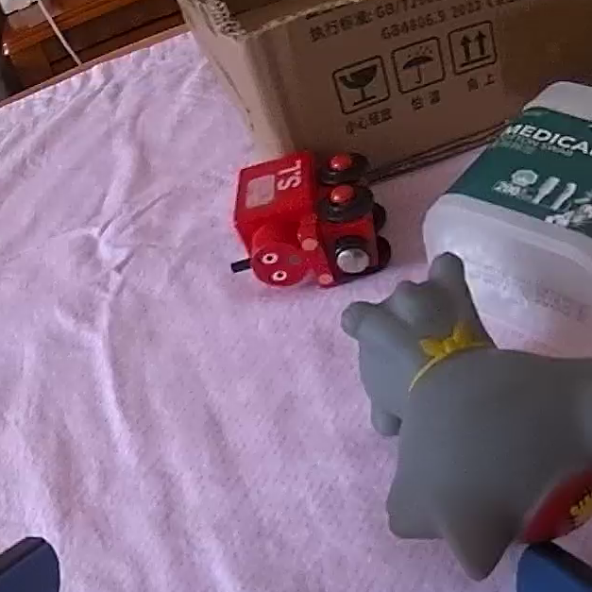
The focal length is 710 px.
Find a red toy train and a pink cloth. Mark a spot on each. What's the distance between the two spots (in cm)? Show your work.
Red toy train: at (312, 222), depth ≈ 22.7 cm
Pink cloth: at (156, 359), depth ≈ 24.0 cm
Difference in the image plane ≈ 6.9 cm
Depth difference = 24.0 − 22.7 = 1.3 cm
Straight-line distance = √(difference in the image plane² + depth difference²) = √(6.9² + 1.3²) = 7.0 cm
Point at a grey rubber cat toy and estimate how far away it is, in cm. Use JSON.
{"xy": [486, 425], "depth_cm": 13.3}
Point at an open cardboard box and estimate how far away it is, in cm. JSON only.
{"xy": [486, 28], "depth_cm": 24.0}
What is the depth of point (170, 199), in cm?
30.5
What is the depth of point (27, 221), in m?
0.332
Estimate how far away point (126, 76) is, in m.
0.429
